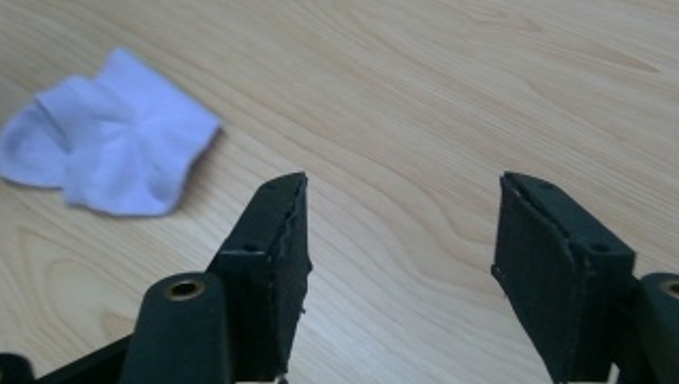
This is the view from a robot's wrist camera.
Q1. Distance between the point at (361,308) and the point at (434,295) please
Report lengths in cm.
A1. 3.0 cm

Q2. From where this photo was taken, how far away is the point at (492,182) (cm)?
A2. 22.1 cm

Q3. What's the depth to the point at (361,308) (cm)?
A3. 19.2 cm

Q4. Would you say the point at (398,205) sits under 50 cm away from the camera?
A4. yes

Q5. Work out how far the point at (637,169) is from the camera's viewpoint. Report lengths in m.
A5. 0.216 m

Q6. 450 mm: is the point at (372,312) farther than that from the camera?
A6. no

